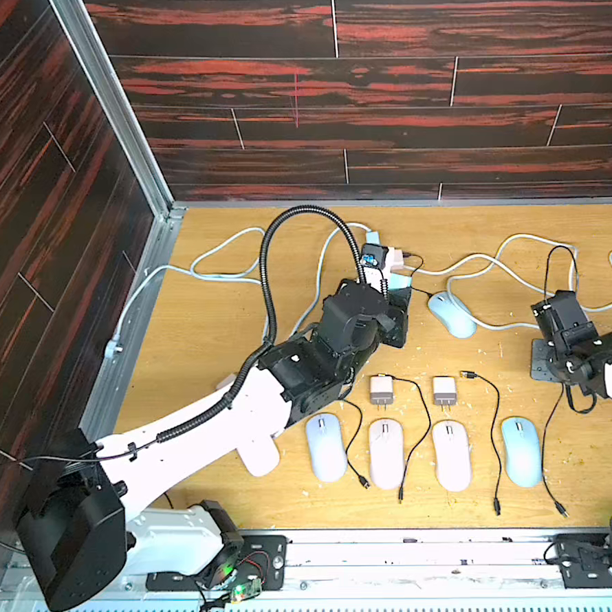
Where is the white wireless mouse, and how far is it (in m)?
(260, 455), 0.843 m
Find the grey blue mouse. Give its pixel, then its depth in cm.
(523, 460), 83.4 cm
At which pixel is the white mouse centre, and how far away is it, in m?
(324, 431), 0.848 m
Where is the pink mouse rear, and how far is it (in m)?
(451, 446), 0.843 m
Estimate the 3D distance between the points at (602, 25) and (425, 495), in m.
0.871
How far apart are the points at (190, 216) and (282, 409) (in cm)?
82.0
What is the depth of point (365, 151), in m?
1.126
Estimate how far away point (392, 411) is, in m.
0.904
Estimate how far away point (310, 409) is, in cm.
56.4
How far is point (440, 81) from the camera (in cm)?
97.8
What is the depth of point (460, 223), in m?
1.194
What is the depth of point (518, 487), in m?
0.820
